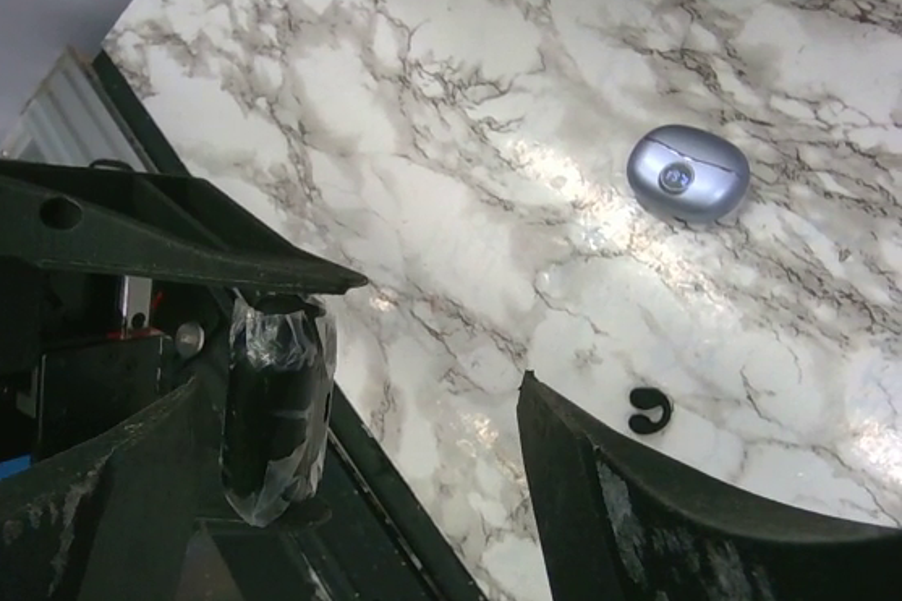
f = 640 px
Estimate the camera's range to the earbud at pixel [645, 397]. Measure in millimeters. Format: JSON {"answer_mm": 352}
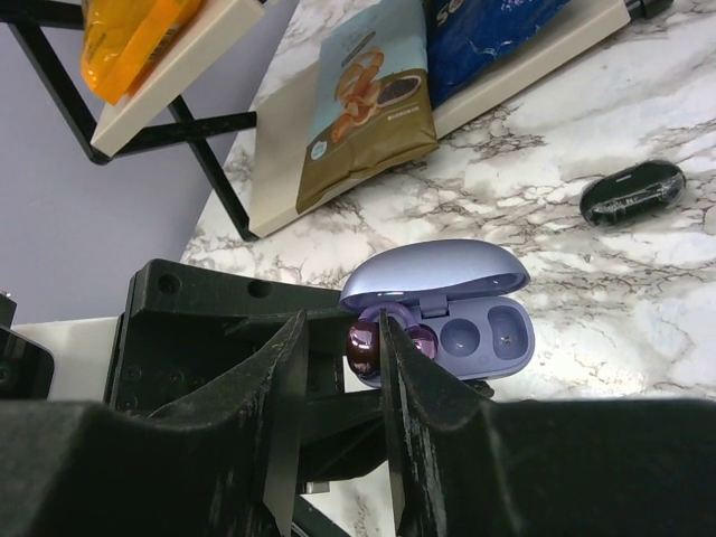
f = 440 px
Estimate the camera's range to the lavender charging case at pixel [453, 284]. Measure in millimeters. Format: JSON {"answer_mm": 133}
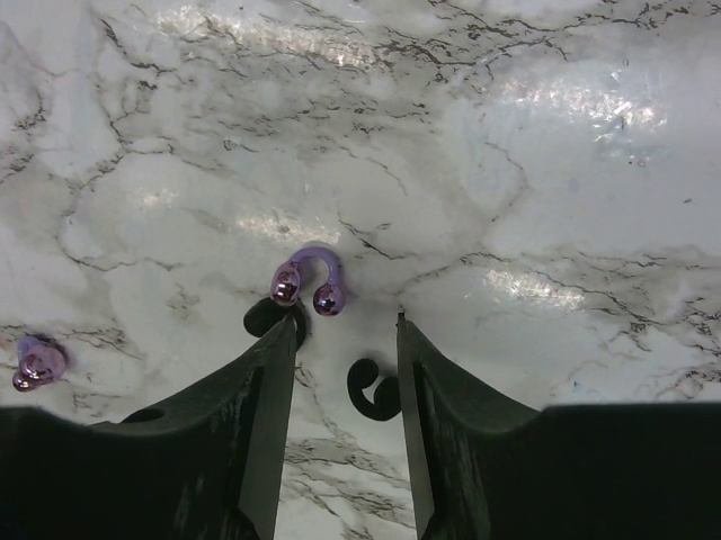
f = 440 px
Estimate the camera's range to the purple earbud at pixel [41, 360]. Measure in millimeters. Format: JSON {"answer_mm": 204}
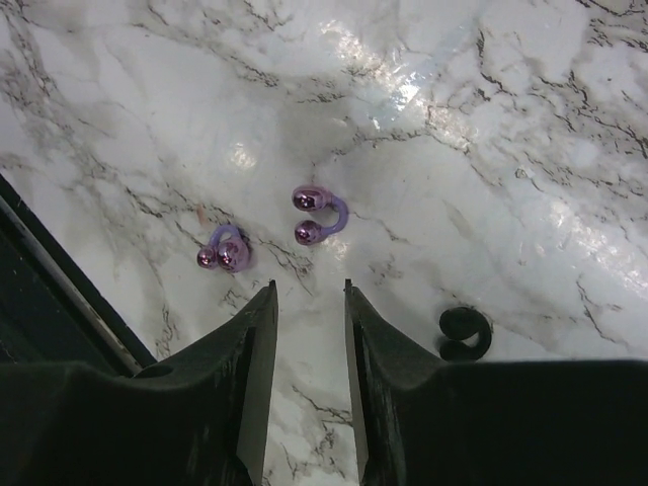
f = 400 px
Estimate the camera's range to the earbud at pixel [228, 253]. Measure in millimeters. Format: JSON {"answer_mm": 202}
